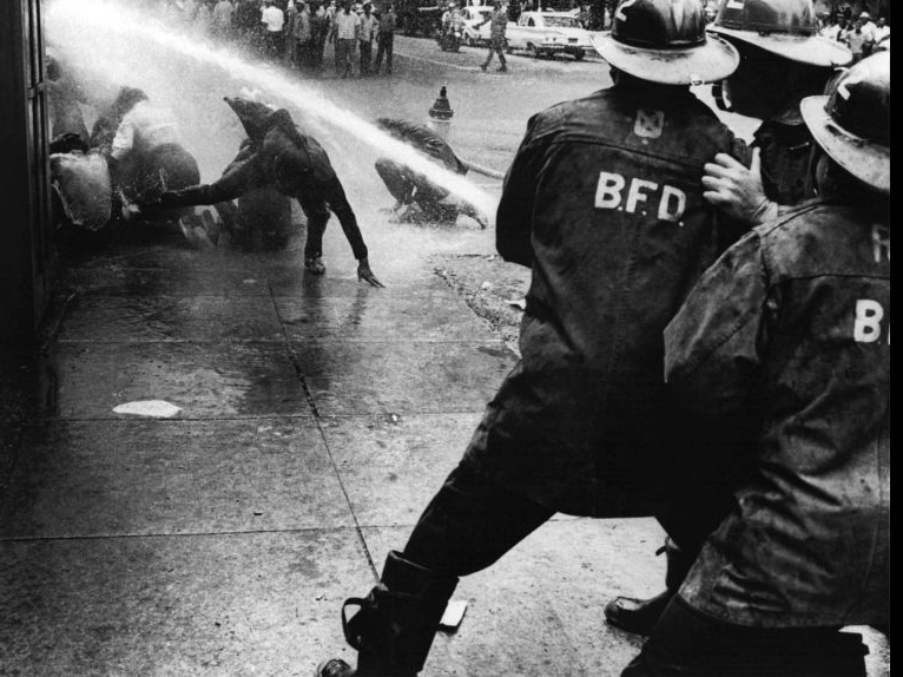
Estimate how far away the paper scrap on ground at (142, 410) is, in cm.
512.5
